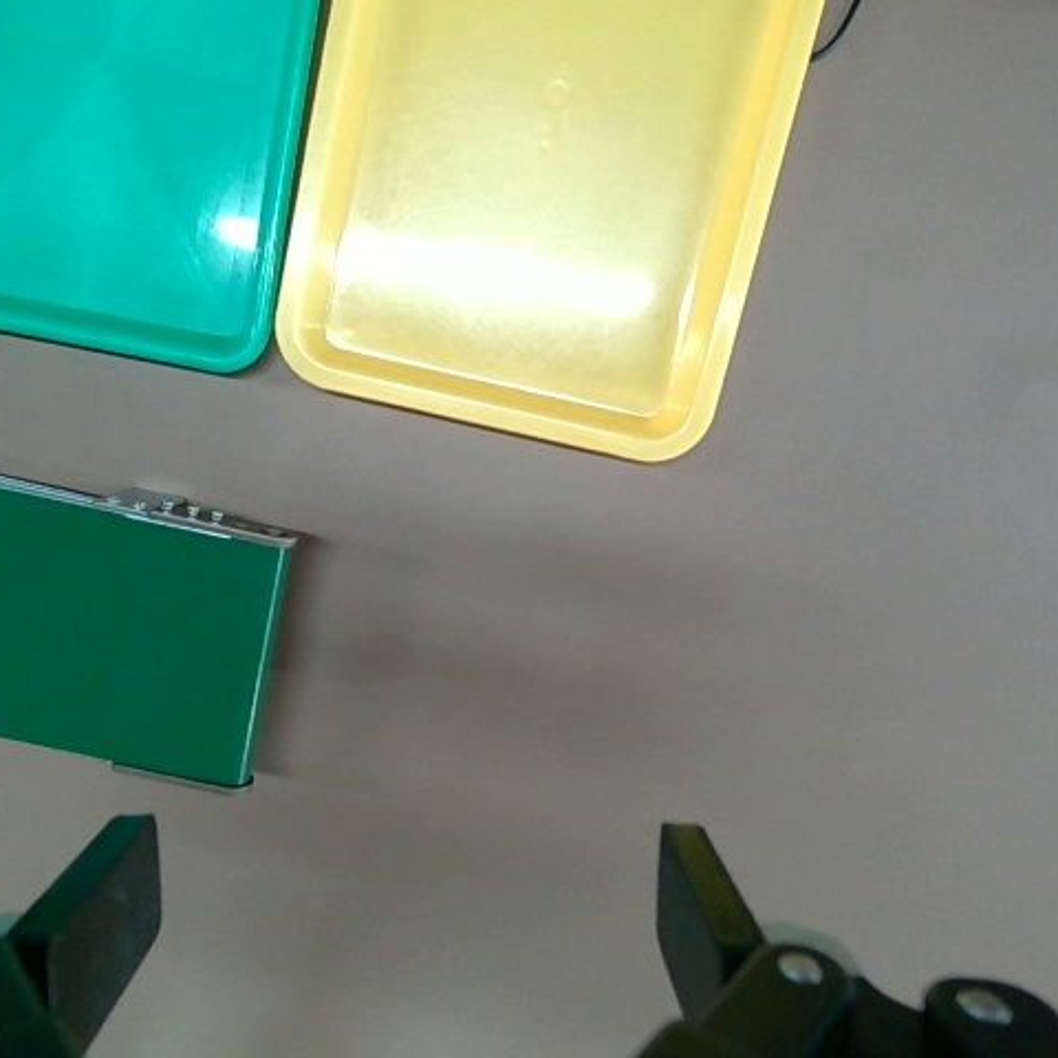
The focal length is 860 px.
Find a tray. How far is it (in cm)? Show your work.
Pixel: (538, 177)
Endpoints: (310, 135), (759, 237)
Apparent size = √((759 − 310)² + (237 − 135)²) = 460 px
Physical size ≈ 26.3 cm
Depth = focal length × physical size / apparent size = 860 × 26.3 / 460 = 49.2 cm
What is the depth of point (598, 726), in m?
0.567
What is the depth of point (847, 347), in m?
0.522
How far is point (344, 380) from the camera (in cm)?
50.6
